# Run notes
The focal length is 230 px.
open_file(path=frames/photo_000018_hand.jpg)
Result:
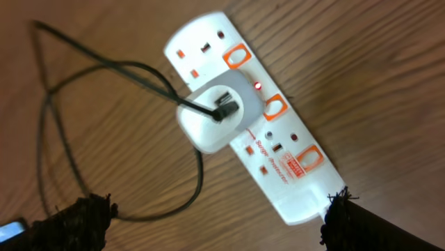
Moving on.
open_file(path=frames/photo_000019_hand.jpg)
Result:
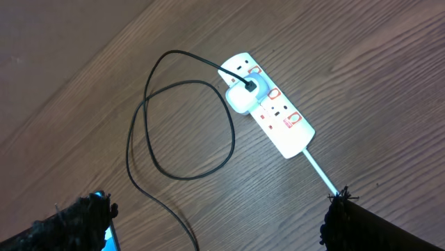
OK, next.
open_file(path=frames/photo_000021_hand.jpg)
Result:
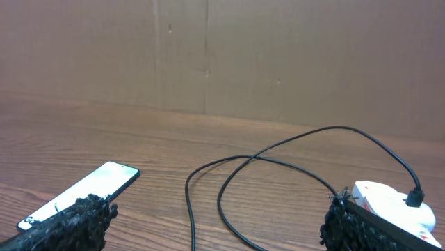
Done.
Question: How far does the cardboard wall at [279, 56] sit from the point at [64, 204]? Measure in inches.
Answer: around 20.7 in

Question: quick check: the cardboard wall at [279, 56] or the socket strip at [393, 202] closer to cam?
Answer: the socket strip

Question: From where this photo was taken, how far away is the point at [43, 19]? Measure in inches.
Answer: around 25.5 in

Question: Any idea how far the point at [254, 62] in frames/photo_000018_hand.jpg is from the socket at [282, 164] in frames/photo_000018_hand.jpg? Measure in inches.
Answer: around 3.7 in

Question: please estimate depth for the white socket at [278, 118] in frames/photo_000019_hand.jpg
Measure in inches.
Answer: around 14.8 in

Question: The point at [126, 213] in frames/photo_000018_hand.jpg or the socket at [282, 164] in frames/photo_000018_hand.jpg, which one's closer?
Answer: the socket at [282, 164] in frames/photo_000018_hand.jpg

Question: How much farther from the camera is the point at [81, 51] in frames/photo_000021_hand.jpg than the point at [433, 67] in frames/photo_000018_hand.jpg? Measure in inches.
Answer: 19.1 in

